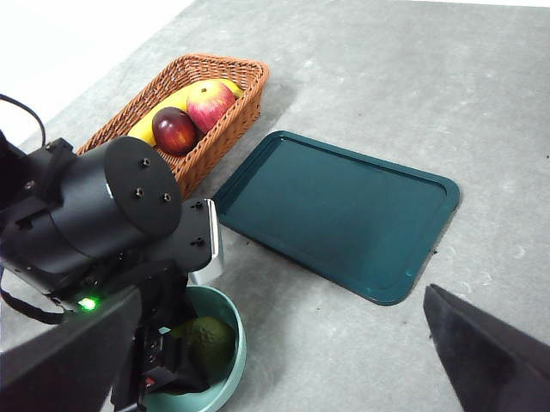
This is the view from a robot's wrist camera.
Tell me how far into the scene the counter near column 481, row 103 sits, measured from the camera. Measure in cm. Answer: 48.7 centimetres
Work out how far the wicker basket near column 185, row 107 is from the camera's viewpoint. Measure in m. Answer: 0.568 metres
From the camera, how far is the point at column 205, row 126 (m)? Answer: 0.533 metres
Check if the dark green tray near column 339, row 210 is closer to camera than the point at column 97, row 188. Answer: no
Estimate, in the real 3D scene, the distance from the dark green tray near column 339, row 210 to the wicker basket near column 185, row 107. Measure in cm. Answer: 28.6 centimetres
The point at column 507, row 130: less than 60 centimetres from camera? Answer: yes
